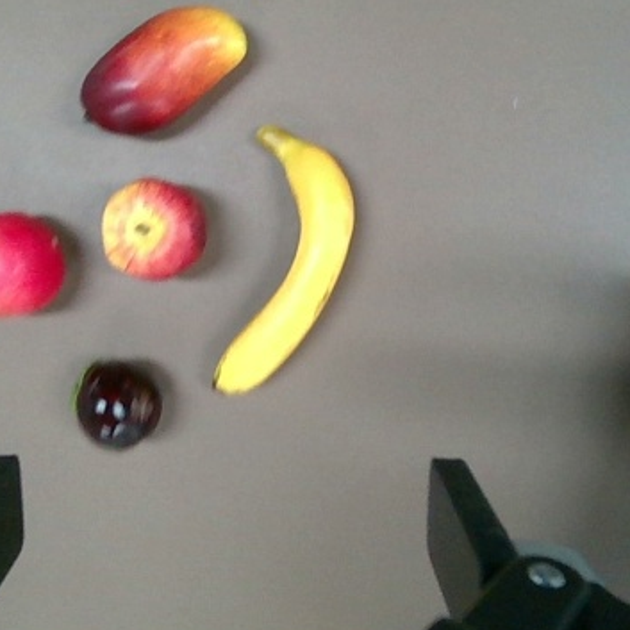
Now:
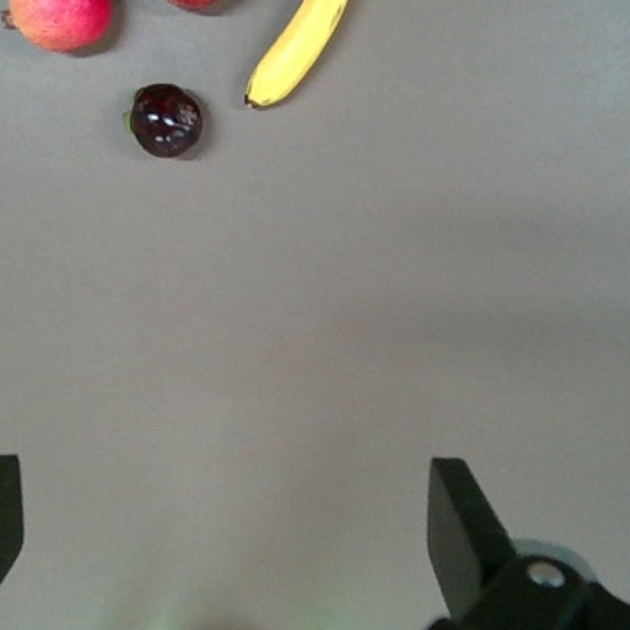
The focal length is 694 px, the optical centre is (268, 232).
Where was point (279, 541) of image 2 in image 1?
out of view
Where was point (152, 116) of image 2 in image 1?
[99, 405]
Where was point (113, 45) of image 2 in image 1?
[65, 309]
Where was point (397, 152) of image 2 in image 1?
[393, 451]
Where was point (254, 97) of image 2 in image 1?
[223, 385]
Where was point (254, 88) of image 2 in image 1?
[222, 375]
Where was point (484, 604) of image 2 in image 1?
on the gripper
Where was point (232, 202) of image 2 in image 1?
[195, 495]
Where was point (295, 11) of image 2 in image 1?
[278, 281]
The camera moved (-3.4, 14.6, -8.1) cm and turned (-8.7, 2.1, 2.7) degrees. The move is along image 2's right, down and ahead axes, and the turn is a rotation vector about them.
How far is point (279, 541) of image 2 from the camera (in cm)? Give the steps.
Same point in image 1: out of view, so can't triangulate
Depth ≈ 67.2 cm
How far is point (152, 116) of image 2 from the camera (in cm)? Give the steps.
Same point in image 1: (99, 405)
Lens distortion: small
With the camera's turn undone = (99, 405) rotated by (8.7, -2.1, -2.7) degrees = (82, 306)
Disparity in y = 306 - 116 = 190 px
Pixels from centre = 306 - 232 = 74 px
Depth = (focal length * move down - pixels from centre * move ahead) / disparity = (694 * 14.6 - 74 * (-8.1)) / 190 = (10132.4 - (-599.4)) / 190 = 10731.8 / 190 = 56.5 cm
